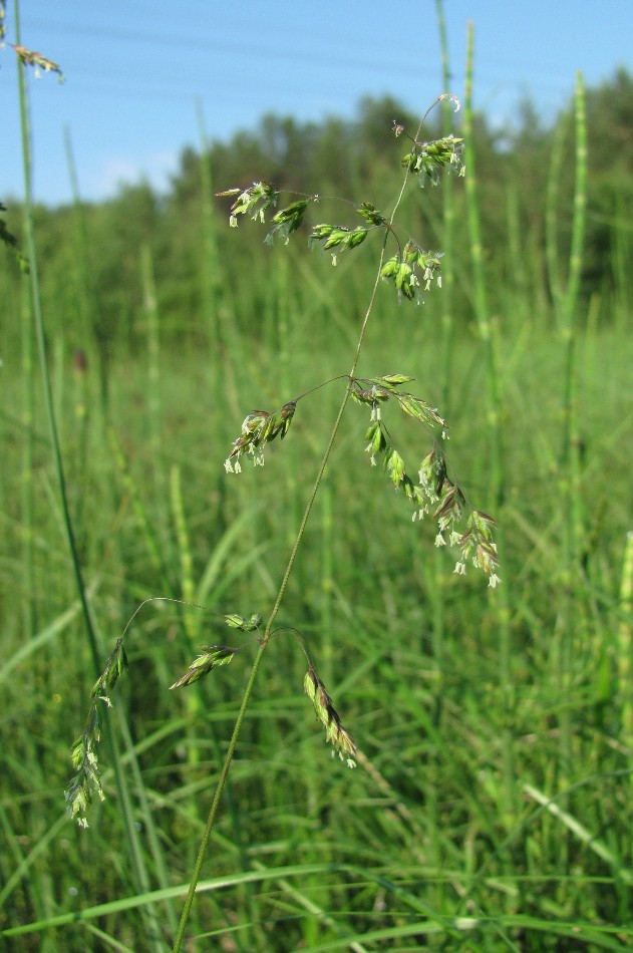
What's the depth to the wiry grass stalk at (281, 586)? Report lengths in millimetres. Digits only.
248

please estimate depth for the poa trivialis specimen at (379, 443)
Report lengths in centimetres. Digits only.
26

